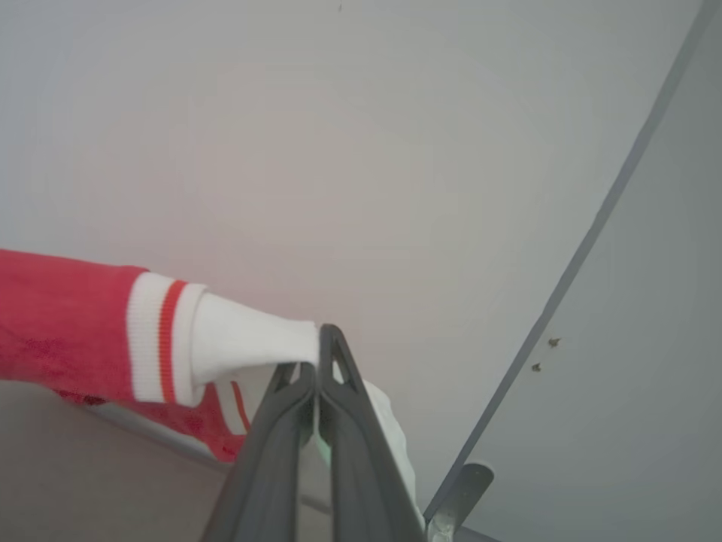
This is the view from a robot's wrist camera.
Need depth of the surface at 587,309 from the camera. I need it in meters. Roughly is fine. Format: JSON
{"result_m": 0.38}
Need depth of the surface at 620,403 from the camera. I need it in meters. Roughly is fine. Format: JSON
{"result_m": 0.42}
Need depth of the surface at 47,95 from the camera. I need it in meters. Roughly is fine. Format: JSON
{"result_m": 0.29}
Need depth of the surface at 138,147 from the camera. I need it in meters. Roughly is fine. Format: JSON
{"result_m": 0.31}
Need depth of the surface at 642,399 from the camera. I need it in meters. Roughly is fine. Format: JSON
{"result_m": 0.42}
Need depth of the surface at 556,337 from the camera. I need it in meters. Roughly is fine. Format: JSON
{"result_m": 0.40}
